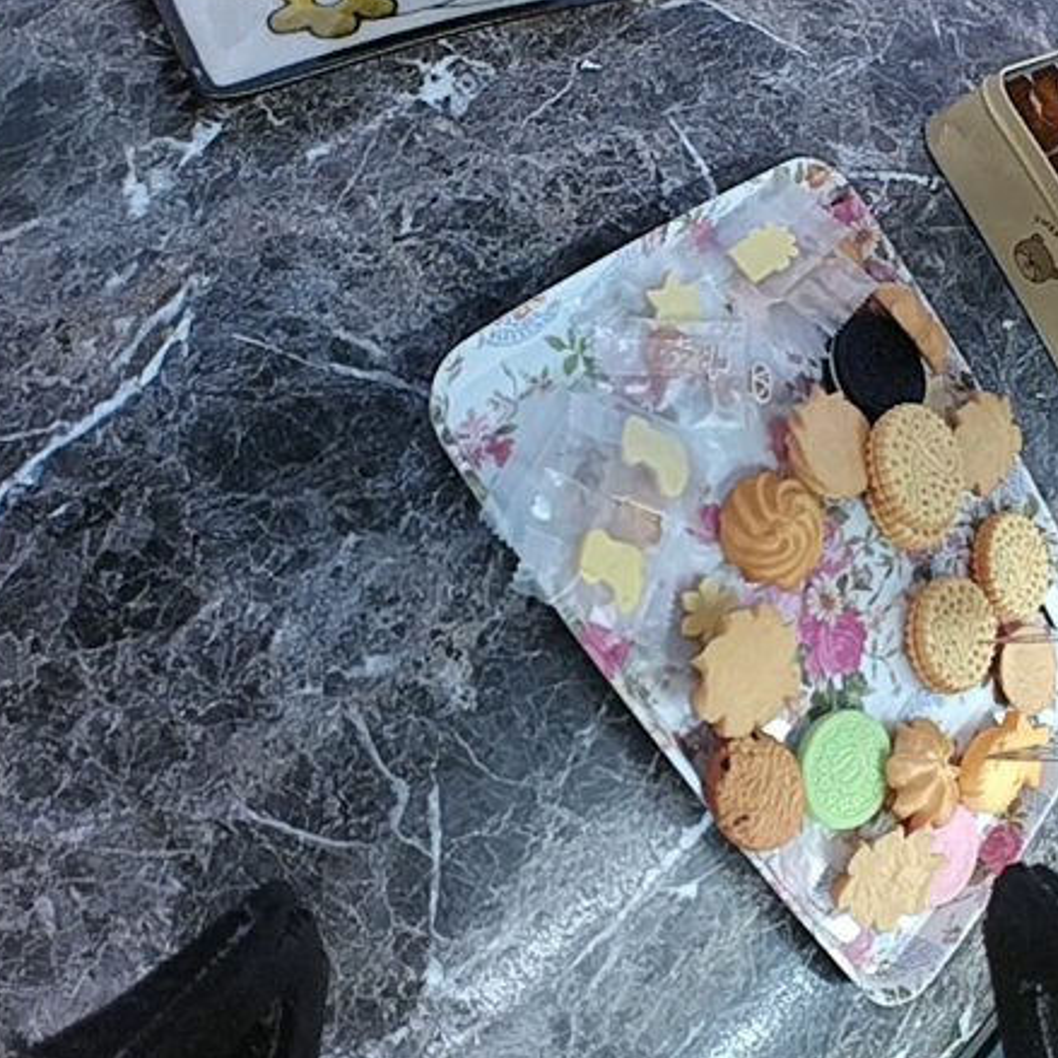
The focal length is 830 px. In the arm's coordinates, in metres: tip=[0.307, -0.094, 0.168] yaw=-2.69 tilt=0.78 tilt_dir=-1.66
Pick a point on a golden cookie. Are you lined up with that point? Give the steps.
Golden cookie: pixel (774, 519)
Going straight down, the gripper lands at: (417, 787)
Gap right in the picture ≈ 0.115 m
Gap up in the picture ≈ 0.085 m
Picture right, in the arm's axes = (cos(yaw), sin(yaw)) = (cos(-2.69), sin(-2.69)) = (-0.900, -0.436)
Picture up, in the arm's axes = (-sin(yaw), cos(yaw)) = (0.436, -0.900)
Move = gap right · picture right + gap up · picture up = 0.115 · (-0.900, -0.436) + 0.085 · (0.436, -0.900) = (-0.066, -0.127) m
Target = tip + move = (0.307, -0.094) + (-0.066, -0.127) = (0.241, -0.221) m
Distance to move = √((-0.066)² + (-0.127)²) = 0.143 m
Lined up (within 0.02 m)? 0.143 ≥ 0.02, so no
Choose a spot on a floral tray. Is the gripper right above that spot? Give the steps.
Floral tray: pixel (533, 350)
Going straight down, the gripper lands at: (417, 787)
Gap right in the picture ≈ 0.032 m
Gap up in the picture ≈ 0.137 m
Picture right, in the arm's axes = (cos(yaw), sin(yaw)) = (cos(-2.69), sin(-2.69)) = (-0.900, -0.436)
Picture up, in the arm's axes = (-sin(yaw), cos(yaw)) = (0.436, -0.900)
Move = gap right · picture right + gap up · picture up = 0.032 · (-0.900, -0.436) + 0.137 · (0.436, -0.900) = (0.031, -0.137) m
Target = tip + move = (0.307, -0.094) + (0.031, -0.137) = (0.338, -0.231) m
Distance to move = √(0.031² + (-0.137)²) = 0.140 m
Lined up (within 0.02 m)? 0.140 ≥ 0.02, so no
